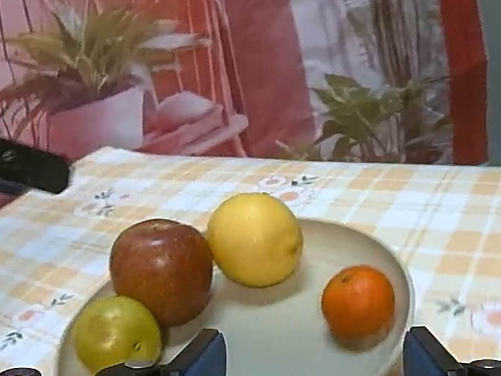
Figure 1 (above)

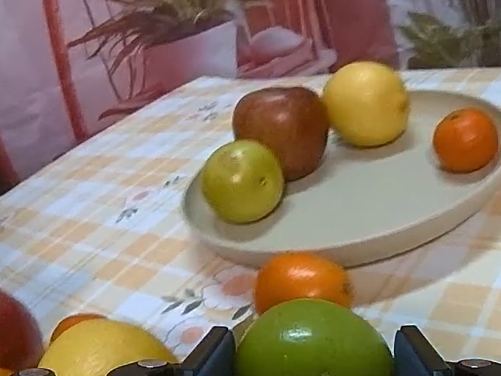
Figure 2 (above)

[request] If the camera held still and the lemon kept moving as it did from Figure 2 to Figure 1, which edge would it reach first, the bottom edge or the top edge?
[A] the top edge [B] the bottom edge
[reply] [B]
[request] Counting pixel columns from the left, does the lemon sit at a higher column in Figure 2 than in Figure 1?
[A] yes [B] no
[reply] [A]
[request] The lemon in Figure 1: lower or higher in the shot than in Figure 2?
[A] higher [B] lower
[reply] [B]
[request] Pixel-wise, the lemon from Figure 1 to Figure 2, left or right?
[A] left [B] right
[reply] [B]
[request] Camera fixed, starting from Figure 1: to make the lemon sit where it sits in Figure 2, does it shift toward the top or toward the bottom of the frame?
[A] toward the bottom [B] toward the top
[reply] [B]
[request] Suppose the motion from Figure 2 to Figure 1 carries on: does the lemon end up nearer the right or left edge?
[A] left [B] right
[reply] [A]
